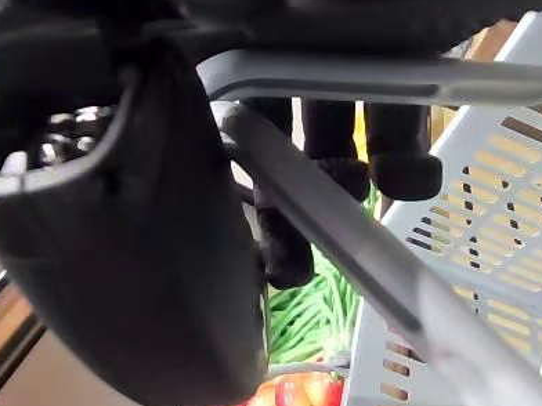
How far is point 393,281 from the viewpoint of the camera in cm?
8.1

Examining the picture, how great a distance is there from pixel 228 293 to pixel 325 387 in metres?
0.44

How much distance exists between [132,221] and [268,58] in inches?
1.52

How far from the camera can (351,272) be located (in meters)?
0.08

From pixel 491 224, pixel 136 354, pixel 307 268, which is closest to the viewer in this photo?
pixel 136 354

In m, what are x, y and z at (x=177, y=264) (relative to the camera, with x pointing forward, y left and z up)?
(0.064, 0.014, -0.009)

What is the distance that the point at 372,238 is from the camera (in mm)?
83

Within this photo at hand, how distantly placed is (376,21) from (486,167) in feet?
0.71

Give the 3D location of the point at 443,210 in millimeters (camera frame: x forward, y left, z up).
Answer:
(276, -113, -5)

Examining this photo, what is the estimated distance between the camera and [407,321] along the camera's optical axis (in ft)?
0.26

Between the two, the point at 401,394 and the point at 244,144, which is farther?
the point at 401,394

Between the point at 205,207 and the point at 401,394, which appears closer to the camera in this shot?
the point at 205,207

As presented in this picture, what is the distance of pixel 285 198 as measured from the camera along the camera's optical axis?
0.09 m

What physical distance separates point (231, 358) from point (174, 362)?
0.039ft

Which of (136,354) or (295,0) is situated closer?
(295,0)

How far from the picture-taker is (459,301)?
81mm

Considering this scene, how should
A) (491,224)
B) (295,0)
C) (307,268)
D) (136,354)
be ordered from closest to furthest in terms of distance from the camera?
(295,0) → (136,354) → (307,268) → (491,224)

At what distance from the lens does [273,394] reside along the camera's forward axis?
22.89 inches

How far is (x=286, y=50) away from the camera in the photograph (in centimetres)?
7.3

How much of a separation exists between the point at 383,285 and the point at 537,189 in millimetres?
215

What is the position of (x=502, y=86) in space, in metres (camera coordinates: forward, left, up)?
(0.090, -0.051, 0.026)

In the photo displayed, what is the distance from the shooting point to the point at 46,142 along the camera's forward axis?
56 millimetres

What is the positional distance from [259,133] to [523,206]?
0.761 ft
